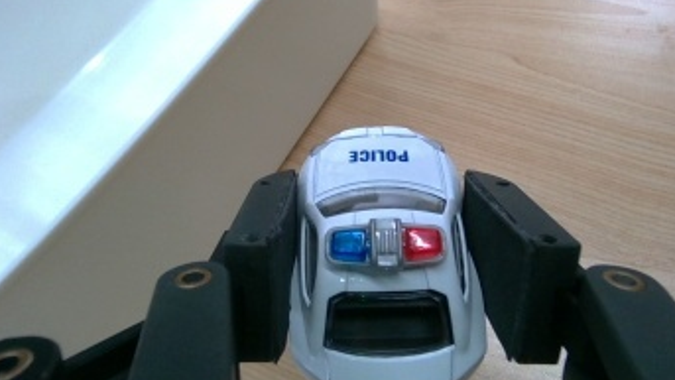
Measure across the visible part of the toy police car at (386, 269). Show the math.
Real size ≈ 3.7 cm
Opposite edges: (296, 269), (473, 269)
Apparent size = 473 - 296 = 177 px
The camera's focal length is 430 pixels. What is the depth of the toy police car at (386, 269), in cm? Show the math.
Distance from the camera = focal length × real size / apparent size = 430 × 3.7 / 177 = 9.0 cm
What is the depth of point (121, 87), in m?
0.279
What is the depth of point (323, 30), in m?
0.206
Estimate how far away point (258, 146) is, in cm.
19.5
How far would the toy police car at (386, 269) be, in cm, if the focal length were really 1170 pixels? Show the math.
Distance from the camera = focal length × real size / apparent size = 1170 × 3.7 / 177 = 24.5 cm
